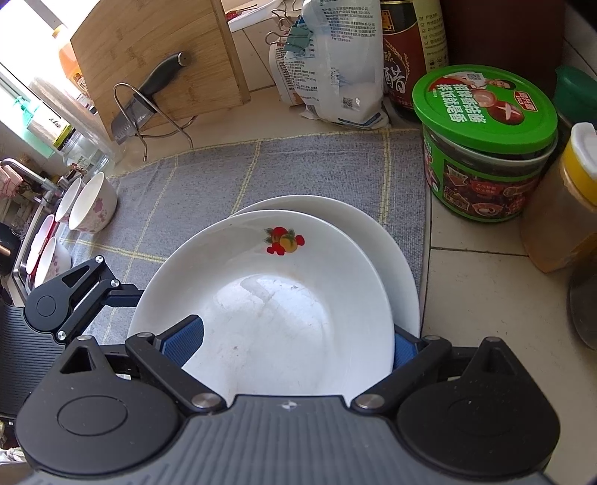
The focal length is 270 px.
Distance of the grey checked mat at (209, 187) from the lens? (in meters) Tell me briefly. -> About 0.305 meters.
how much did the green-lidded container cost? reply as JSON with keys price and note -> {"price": null, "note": "can't tell the price from the photo"}
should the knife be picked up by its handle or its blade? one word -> Handle
Guess how far the spot at pixel (469, 307) is from the lens. (in meters) Tell me briefly. -> Close to 0.151 meters.
Given the wooden board at (157, 60) and the spot at pixel (434, 231), return the one farther from the camera. Tell me briefly. -> That's the wooden board at (157, 60).
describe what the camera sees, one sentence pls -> A black gripper with blue pads is at a white plate stacked on another on a grey cloth, with bowls, a knife, a wooden board and food containers around the kitchen counter.
